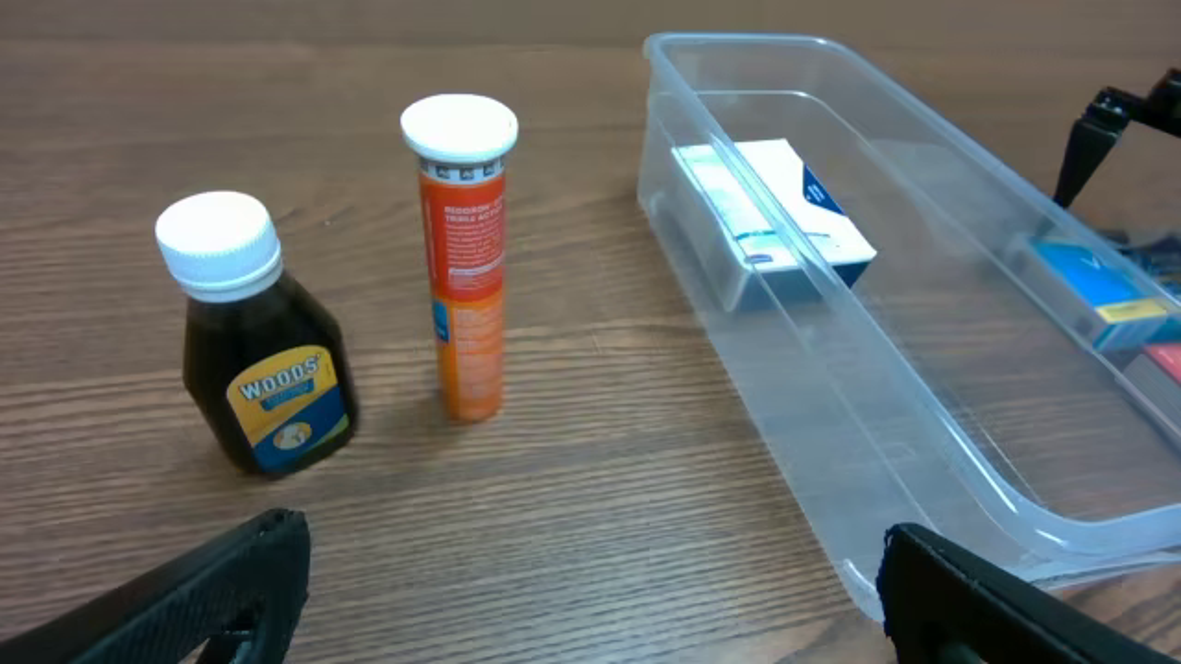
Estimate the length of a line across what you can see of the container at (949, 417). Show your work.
Real size ~ 15.9 cm
Opposite edges: (739, 392), (1070, 217)
Size in the image = sqrt((1070 - 739)**2 + (392 - 217)**2) = 374 px
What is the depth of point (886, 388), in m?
0.189
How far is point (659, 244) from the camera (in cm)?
36.9
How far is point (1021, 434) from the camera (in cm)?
29.4
